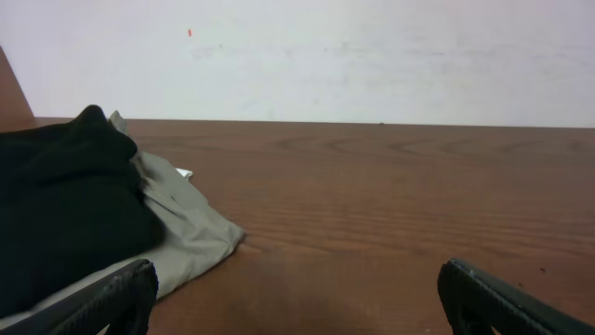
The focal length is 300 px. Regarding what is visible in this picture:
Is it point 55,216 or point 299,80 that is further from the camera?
point 299,80

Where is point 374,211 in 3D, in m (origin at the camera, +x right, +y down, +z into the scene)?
(0.094, 0.055, 0.380)

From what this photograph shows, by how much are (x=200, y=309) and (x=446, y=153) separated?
44.5 centimetres

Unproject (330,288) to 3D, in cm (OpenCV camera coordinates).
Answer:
(2.9, 11.3, 28.4)

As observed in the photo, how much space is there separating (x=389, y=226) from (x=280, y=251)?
132 mm

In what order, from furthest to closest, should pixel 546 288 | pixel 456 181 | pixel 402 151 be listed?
pixel 402 151, pixel 456 181, pixel 546 288

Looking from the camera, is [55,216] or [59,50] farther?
[59,50]

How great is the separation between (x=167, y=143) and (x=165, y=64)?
0.16m

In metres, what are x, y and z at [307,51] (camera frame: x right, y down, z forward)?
(0.014, -0.214, 0.554)

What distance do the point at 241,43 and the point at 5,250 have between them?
18.01 inches

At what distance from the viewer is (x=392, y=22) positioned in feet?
1.72

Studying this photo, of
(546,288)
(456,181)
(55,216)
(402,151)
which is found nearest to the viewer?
(55,216)

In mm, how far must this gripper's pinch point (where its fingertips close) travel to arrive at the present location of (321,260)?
228

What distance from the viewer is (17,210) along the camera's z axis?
0.781 ft

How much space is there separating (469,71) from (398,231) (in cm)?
38.6

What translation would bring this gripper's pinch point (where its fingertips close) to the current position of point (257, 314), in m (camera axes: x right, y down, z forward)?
(-0.035, 0.094, 0.165)

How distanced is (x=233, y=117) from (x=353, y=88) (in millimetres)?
251

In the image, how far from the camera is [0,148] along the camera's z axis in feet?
0.93

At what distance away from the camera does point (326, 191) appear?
1.369 feet

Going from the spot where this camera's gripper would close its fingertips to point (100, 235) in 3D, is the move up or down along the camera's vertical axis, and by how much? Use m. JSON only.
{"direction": "down", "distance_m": 0.021}

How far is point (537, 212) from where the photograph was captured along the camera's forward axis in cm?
38.1

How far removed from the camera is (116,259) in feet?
0.83

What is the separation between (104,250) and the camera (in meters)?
0.24

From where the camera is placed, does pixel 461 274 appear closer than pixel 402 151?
Yes

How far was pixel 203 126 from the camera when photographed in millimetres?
605

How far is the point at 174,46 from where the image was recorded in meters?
0.56

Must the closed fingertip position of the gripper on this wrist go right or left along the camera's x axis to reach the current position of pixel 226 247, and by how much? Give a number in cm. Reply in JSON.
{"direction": "left", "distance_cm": 7.4}
